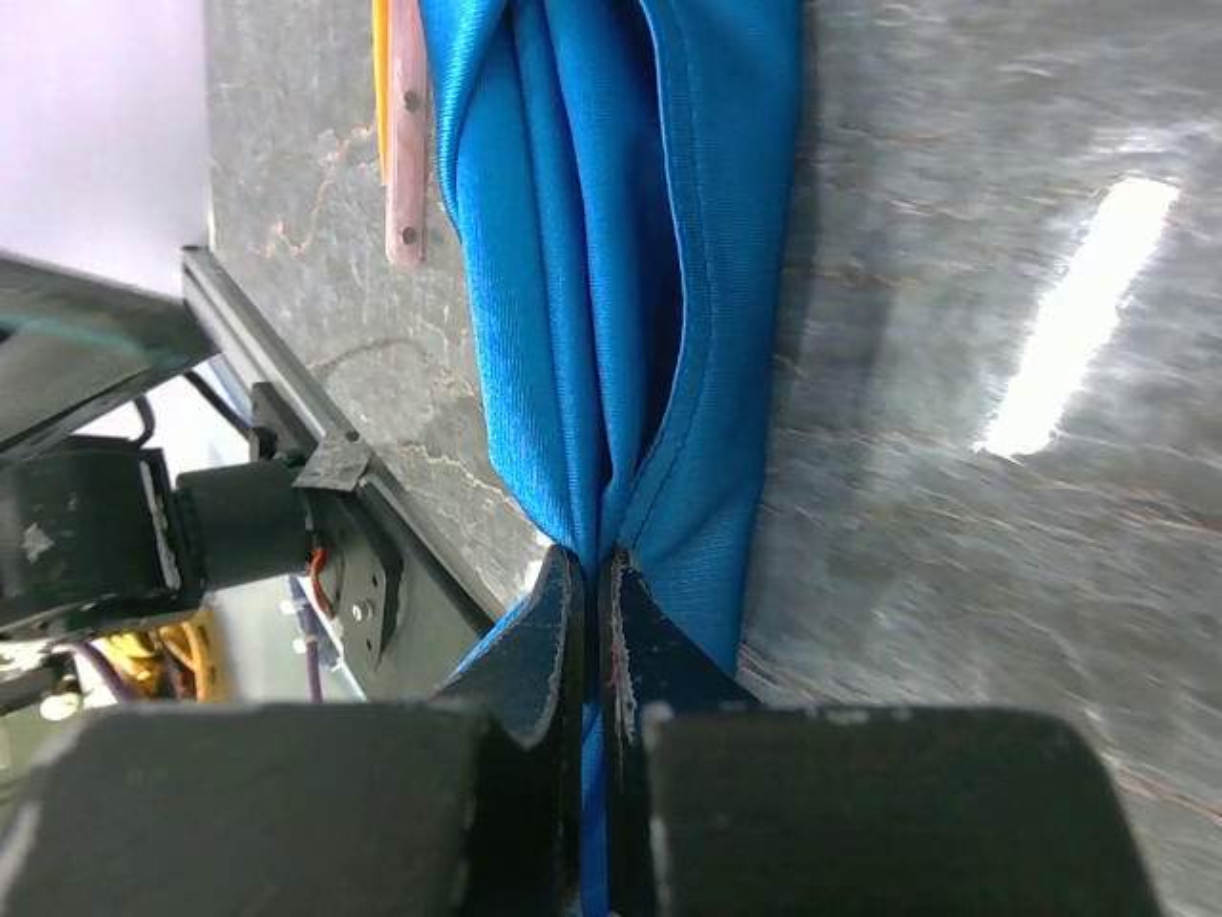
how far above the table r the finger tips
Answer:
~4.6 centimeters
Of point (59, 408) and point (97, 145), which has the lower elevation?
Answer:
Point (97, 145)
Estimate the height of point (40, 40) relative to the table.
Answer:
~7.9 centimeters
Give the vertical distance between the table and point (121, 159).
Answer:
~4.0 centimeters
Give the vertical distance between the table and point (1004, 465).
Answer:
~0.0 centimeters
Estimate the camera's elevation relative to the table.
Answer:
~13.4 centimeters
